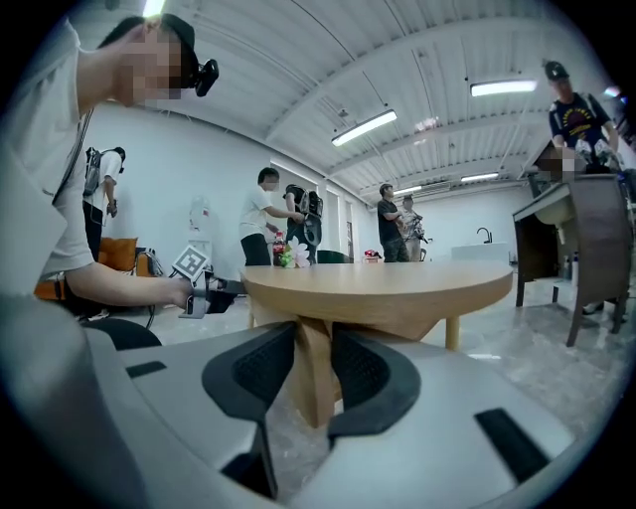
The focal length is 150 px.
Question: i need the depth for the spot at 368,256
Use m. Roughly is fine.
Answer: Roughly 4.33 m.

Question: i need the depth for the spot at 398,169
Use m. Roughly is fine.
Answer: Roughly 3.68 m.

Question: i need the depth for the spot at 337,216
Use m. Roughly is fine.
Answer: Roughly 4.59 m.

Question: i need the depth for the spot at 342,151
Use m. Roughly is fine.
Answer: Roughly 3.14 m.

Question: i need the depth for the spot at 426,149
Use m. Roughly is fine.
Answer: Roughly 2.70 m.

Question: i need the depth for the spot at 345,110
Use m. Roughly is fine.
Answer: Roughly 1.71 m.

